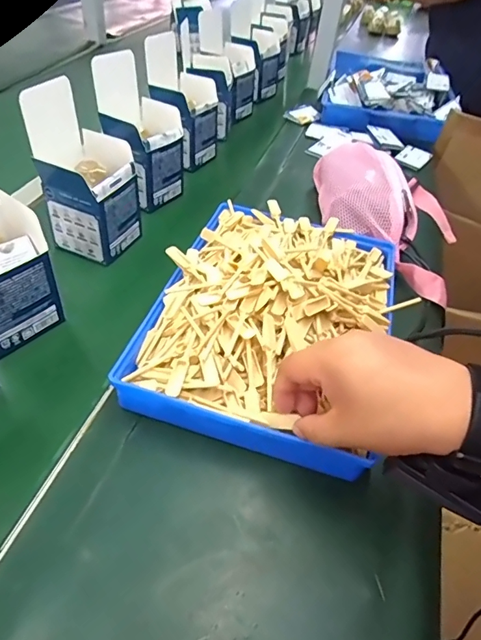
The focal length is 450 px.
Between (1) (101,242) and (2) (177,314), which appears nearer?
(2) (177,314)

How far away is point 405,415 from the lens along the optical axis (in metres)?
0.28

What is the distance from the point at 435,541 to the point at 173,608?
20.3 cm

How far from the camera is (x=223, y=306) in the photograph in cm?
42.4

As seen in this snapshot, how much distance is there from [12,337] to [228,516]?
0.886ft

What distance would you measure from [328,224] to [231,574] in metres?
0.41

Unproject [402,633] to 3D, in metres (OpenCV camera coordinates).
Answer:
(0.110, 0.214, 0.307)

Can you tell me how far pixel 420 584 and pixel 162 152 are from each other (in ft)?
1.86

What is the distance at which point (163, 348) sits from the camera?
0.43 m

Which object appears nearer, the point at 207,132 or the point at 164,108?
the point at 164,108

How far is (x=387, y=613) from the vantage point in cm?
31.4

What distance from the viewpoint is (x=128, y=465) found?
0.38 meters

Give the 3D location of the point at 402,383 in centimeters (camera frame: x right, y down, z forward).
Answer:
(10.3, 4.1, 28.9)

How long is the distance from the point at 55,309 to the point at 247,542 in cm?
29.7

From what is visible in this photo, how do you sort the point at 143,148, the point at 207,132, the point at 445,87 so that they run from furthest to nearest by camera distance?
the point at 445,87 > the point at 207,132 > the point at 143,148

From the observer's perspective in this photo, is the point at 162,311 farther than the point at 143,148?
No

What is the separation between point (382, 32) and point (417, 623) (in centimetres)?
180.0

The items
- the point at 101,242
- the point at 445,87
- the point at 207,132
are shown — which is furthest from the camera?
the point at 445,87

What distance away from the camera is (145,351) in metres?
0.42

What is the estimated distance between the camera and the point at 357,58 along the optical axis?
117.7cm

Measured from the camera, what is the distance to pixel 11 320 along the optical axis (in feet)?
1.42

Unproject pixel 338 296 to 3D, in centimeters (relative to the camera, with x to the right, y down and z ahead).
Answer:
(9.6, -2.2, 44.0)

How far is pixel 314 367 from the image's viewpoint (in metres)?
0.32
